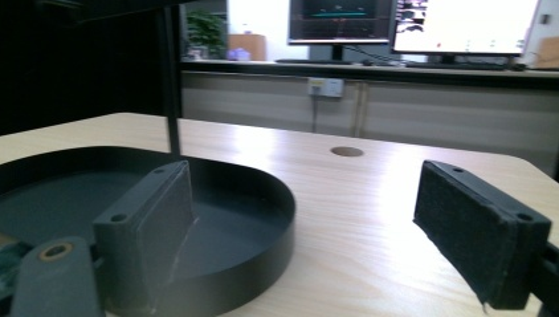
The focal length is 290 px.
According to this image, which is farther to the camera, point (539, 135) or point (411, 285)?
point (539, 135)

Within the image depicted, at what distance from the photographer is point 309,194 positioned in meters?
0.298

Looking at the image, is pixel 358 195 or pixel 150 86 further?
pixel 150 86

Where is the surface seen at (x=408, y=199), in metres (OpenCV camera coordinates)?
(0.132, 0.042, 0.293)

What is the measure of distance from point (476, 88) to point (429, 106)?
177 mm

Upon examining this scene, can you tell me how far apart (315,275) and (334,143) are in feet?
1.024

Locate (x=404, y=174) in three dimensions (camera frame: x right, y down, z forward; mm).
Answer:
(156, 20, 359)

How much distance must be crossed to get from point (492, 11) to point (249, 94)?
1.216 m

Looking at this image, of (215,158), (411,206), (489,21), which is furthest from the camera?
(489,21)

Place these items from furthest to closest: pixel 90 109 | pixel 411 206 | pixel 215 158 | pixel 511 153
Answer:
pixel 511 153, pixel 90 109, pixel 215 158, pixel 411 206

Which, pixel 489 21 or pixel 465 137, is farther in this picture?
pixel 489 21

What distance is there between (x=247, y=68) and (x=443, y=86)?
925 mm

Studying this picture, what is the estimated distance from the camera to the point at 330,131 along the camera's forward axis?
4.835 ft

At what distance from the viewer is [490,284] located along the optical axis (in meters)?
0.066

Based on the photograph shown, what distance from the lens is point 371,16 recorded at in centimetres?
156.3

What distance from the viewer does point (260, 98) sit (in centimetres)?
157.5

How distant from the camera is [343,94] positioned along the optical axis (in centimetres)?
139.0

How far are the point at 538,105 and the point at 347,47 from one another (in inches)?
37.98

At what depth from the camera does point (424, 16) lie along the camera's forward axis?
1.434 metres

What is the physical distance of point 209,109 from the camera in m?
1.737

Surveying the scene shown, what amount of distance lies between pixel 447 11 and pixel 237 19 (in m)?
1.408

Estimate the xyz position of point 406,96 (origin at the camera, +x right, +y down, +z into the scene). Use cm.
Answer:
(56.1, -27.6, 127.5)

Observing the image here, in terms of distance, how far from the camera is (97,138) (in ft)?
1.577
